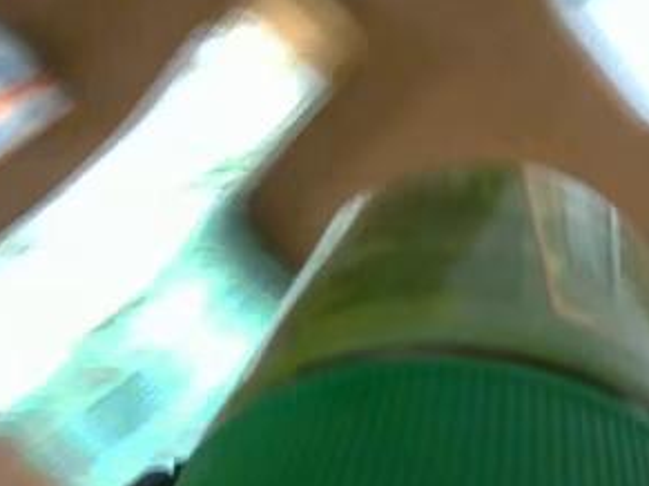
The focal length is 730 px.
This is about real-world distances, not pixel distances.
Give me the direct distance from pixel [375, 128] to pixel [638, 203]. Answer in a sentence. They're about 129 millimeters apart.
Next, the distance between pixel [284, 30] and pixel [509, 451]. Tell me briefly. Just about 252 millimeters.
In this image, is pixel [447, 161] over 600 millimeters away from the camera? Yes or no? No.
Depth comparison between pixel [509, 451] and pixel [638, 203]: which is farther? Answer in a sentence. It's pixel [638, 203].
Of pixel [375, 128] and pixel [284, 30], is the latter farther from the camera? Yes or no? No.
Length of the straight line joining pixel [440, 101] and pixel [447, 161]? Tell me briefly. ~28 millimeters
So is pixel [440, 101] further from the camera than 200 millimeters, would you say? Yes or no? Yes.
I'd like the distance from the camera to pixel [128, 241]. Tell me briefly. Looks like 297 millimeters.
